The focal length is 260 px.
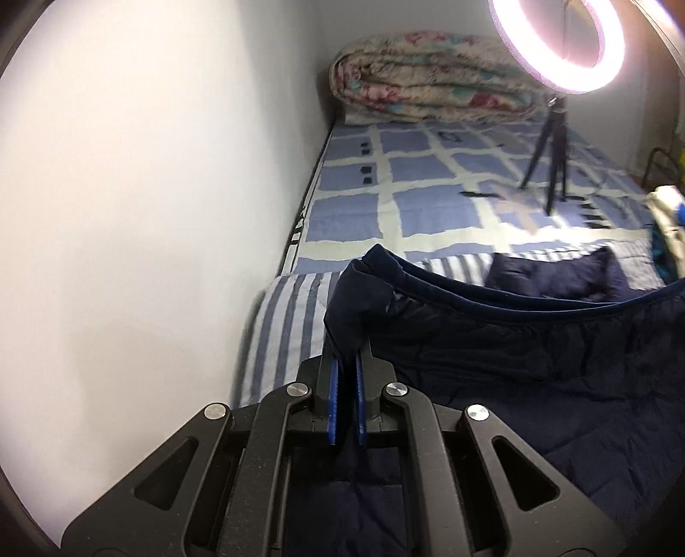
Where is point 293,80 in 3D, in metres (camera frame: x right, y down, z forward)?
(-0.112, -0.429, 0.464)

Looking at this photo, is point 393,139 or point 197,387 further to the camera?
point 393,139

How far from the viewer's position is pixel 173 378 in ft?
0.540

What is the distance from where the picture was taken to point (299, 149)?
50.7 centimetres

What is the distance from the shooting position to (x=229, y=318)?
0.258 meters

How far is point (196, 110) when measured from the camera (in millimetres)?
192

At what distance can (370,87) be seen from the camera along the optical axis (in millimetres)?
674

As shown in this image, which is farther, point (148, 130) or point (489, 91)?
point (489, 91)

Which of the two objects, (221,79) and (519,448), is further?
(221,79)

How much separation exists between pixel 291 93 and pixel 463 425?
23.61 inches

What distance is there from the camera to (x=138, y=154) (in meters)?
0.135

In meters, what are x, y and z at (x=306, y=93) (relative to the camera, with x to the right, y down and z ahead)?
(-0.095, -0.465, 0.562)

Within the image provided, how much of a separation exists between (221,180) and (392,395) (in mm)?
269

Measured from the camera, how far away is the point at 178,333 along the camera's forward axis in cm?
18.1

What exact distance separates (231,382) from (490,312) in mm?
248

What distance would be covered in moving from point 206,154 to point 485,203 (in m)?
0.440

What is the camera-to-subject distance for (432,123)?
73.6 cm
